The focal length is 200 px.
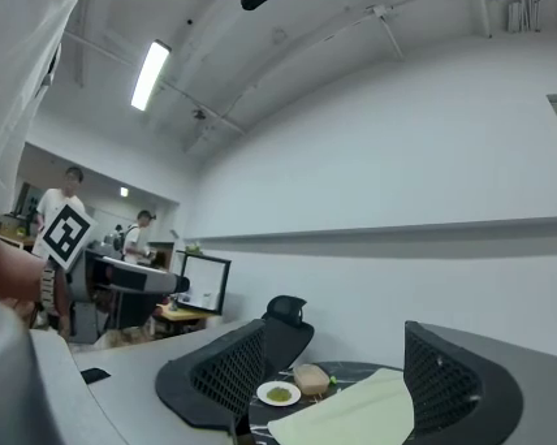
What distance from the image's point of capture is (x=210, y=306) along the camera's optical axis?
153.7 centimetres

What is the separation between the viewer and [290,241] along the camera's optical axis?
5.642ft

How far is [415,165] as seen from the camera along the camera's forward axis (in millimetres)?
908

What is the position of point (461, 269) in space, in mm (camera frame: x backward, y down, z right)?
(-703, 244, 906)

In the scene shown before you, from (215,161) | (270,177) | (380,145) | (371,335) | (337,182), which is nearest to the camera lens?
(371,335)

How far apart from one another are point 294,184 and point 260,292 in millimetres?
1055

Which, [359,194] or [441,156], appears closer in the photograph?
[441,156]

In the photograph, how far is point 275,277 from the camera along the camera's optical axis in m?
1.745

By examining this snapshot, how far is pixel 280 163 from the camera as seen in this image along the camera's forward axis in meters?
1.928

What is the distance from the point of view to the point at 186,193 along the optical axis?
12.977 feet

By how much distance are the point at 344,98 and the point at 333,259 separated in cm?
141.9

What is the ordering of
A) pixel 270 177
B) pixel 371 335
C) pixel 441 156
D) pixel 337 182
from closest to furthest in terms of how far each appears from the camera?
pixel 441 156
pixel 371 335
pixel 337 182
pixel 270 177

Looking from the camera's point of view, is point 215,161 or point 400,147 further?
point 215,161

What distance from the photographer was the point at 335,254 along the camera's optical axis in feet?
4.384

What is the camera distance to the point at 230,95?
8.137ft

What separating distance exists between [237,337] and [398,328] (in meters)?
1.167

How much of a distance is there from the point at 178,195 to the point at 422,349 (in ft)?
14.308

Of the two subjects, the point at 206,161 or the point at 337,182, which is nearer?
the point at 337,182

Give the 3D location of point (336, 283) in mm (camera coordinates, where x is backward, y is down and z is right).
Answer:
(-1268, 419, 387)

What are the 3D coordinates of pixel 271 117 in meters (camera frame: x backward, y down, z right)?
(-2.456, -1.371, -0.136)

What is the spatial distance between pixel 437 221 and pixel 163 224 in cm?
508.3

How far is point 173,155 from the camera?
376.9 centimetres

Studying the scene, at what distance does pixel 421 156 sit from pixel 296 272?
48.65 inches
